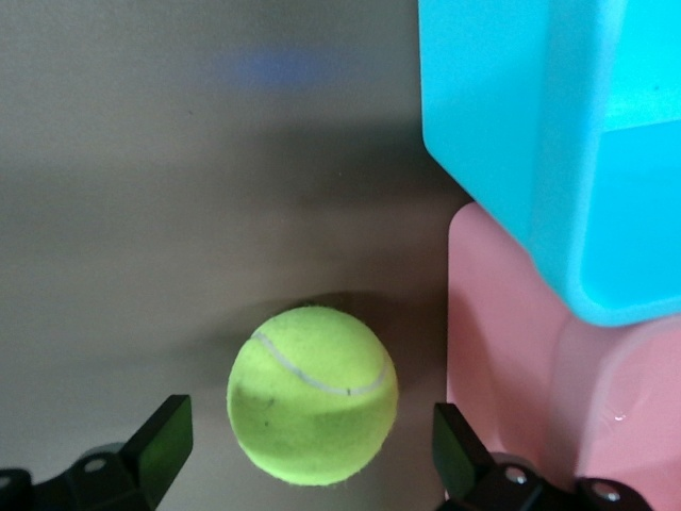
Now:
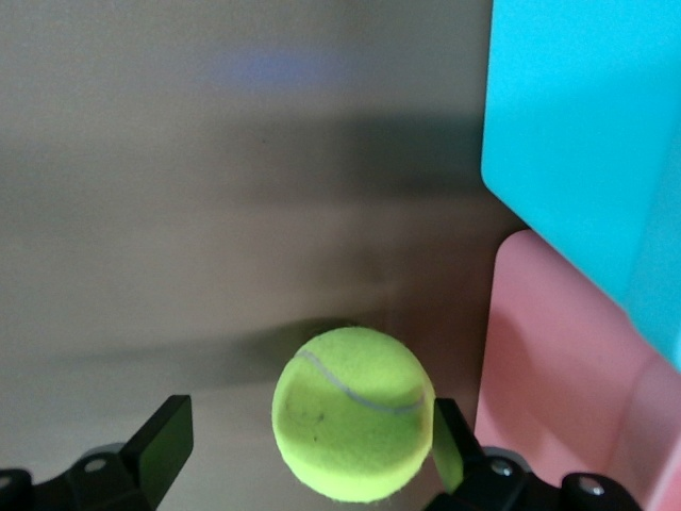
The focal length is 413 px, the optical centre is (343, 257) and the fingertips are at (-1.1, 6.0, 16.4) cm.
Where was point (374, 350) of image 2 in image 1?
[329, 330]
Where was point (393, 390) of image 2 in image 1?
[347, 370]
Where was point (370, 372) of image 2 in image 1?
[324, 352]
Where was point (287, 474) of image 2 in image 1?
[246, 461]
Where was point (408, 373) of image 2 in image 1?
[364, 352]
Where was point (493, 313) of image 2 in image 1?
[450, 292]
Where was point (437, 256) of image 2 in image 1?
[392, 235]
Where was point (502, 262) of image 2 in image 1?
[453, 238]
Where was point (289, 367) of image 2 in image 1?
[243, 351]
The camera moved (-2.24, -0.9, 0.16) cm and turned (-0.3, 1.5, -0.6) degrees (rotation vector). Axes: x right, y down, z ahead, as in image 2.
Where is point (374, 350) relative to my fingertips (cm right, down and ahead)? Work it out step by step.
Same point in image 1: (329, 330)
Lens distortion: small
Corrected for the turn = (329, 330) rotated by (0.3, -1.5, 0.6) degrees = (317, 328)
Parallax in x = 317 - 374 = -57 px
Pixels from centre = 317 - 343 = -26 px
Depth = (focal length · move right - pixels from centre · move ahead) / parallax = (413 · (-2.24) - (-26) · 0.16) / (-57) = (-925.12 - (-4.16)) / (-57) = -920.96 / (-57) = 16.2 cm
Right of the camera = (x - centre x) · depth / focal length = (374 - 343) · 16.2 / 413 = 1.2 cm
Down from the camera = (y - centre y) · depth / focal length = (350 - 257) · 16.2 / 413 = 3.6 cm
Offset = (right, down, depth) - fingertips = (1.2, 3.6, 16.2) - (-1.1, 6.0, 16.4) = (2.3, -2.4, -0.2) cm
Between the fingers? no
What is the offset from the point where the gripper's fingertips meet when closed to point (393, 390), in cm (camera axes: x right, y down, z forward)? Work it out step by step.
Same point in image 1: (347, 370)
Lens distortion: small
Corrected for the turn = (347, 370) rotated by (0.3, -1.5, 0.6) degrees = (335, 368)
Parallax in x = 335 - 393 = -58 px
Pixels from centre = 335 - 343 = -8 px
Depth = (focal length · move right - pixels from centre · move ahead) / parallax = (413 · (-2.24) - (-8) · 0.16) / (-58) = (-925.12 - (-1.28)) / (-58) = -923.84 / (-58) = 15.9 cm
Right of the camera = (x - centre x) · depth / focal length = (393 - 343) · 15.9 / 413 = 1.9 cm
Down from the camera = (y - centre y) · depth / focal length = (390 - 257) · 15.9 / 413 = 5.1 cm
Offset = (right, down, depth) - fingertips = (1.9, 5.1, 15.9) - (-1.1, 6.0, 16.4) = (3.0, -0.9, -0.5) cm
Between the fingers? maybe
